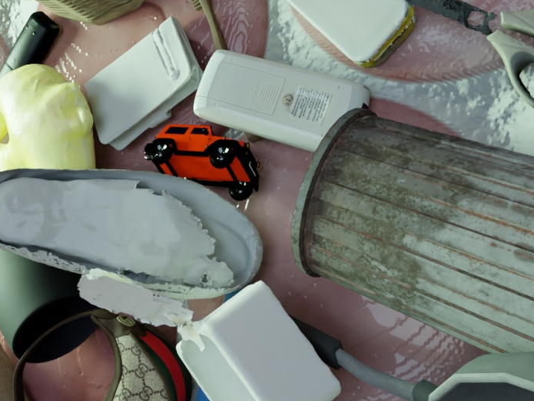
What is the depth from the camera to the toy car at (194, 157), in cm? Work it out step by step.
Opposite edges: (144, 146), (258, 187)
Real size across the line of sight ≈ 10.0 cm
Size in the image = √((258 - 144)² + (187 - 146)²) = 121 px
Focal length ≈ 710 px
Distance = focal length · real size / size in the image = 710 · 10.0 / 121 = 58.7 cm
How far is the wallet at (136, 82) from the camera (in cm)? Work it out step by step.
Opposite edges: (94, 126), (192, 49)
Real size across the line of sight ≈ 11.4 cm
Size in the image = √((192 - 94)² + (126 - 49)²) = 125 px
Distance = focal length · real size / size in the image = 710 · 11.4 / 125 = 64.8 cm
